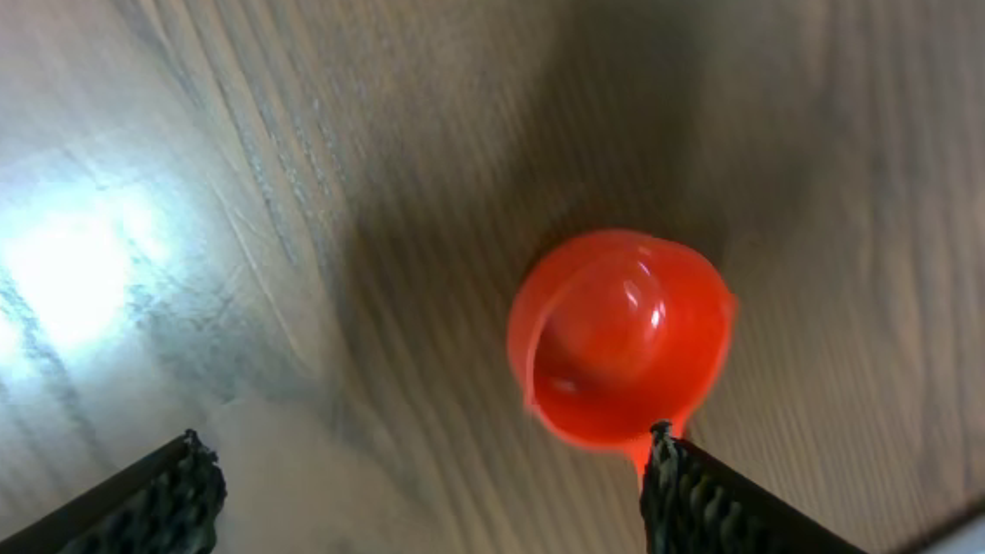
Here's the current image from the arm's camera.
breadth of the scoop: 65 mm.
